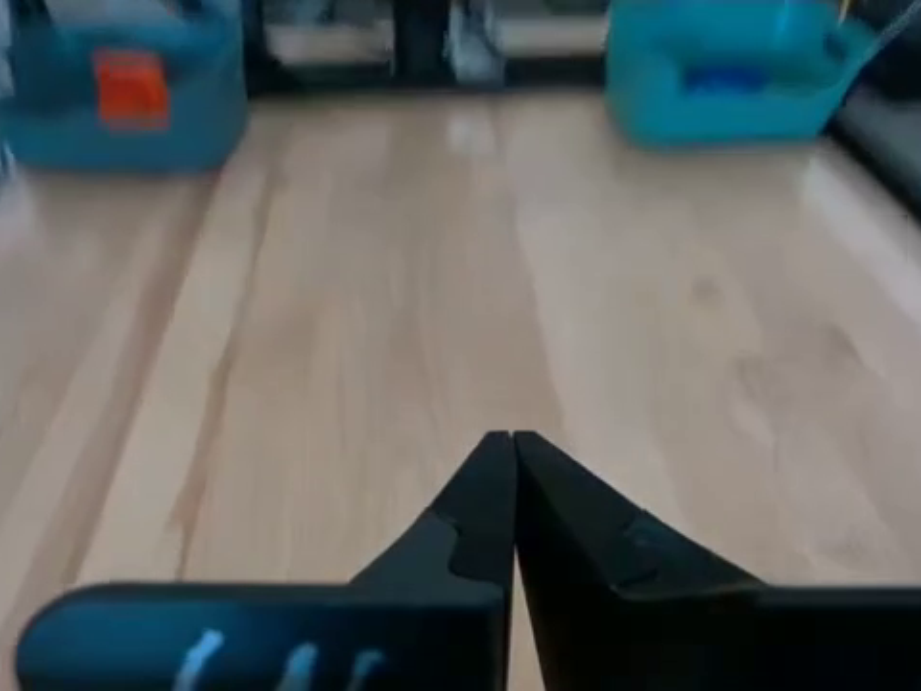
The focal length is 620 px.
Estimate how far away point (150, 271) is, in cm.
41.4
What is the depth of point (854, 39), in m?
0.517
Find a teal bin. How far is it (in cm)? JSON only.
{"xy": [735, 70], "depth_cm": 59.1}
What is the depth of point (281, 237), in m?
0.442
